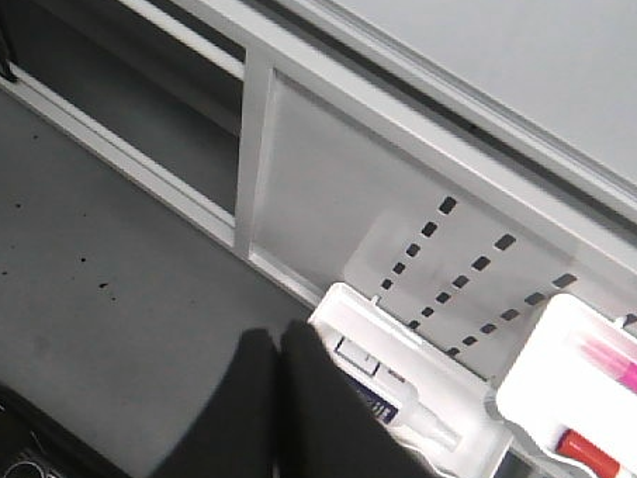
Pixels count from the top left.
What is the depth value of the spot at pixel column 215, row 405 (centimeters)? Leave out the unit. 8.8
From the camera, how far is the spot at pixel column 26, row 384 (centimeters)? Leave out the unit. 103.4
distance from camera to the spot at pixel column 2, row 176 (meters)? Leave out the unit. 1.154
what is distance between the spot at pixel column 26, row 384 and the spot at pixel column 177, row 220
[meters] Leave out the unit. 0.343
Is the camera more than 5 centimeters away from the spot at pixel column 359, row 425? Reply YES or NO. YES
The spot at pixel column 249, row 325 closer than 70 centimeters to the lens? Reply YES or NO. NO
